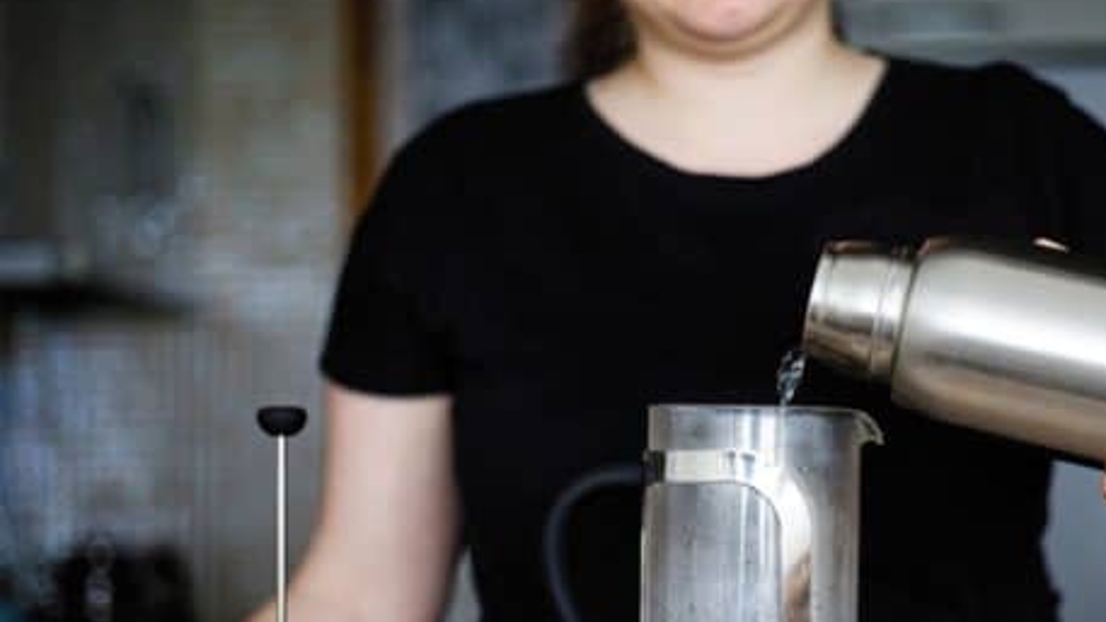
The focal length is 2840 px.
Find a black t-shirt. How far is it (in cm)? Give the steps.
Position in the image: (715, 315)
Opposite edges: (337, 301), (1041, 453)
Apparent size = √((1041 − 337)² + (453 − 301)²) = 720 px
Real size ≈ 43.0 cm
Depth = focal length × real size / apparent size = 2840 × 43.0 / 720 = 169.6 cm
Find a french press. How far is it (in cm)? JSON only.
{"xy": [746, 584], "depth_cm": 128.7}
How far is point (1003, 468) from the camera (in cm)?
167.6
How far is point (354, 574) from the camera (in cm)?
173.7
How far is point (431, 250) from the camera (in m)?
1.72
